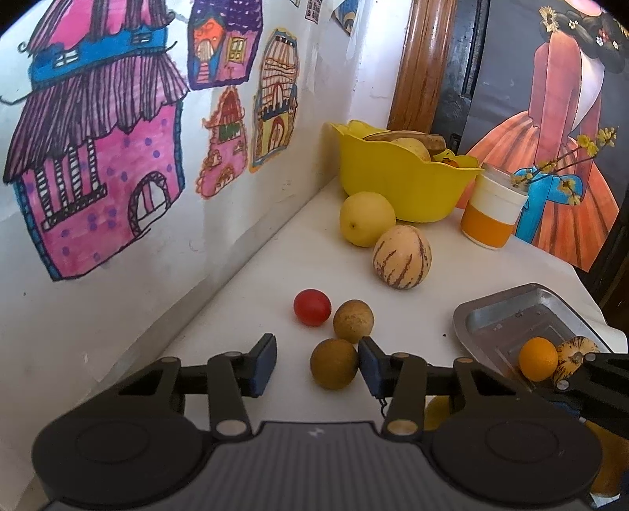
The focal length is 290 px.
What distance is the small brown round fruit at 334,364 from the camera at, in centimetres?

14.5

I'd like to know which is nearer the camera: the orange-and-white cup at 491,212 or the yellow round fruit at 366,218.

yellow round fruit

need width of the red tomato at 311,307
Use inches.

1.0

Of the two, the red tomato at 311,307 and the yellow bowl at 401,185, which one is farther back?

yellow bowl

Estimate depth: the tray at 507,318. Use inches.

9.4

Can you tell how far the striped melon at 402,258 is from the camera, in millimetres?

228

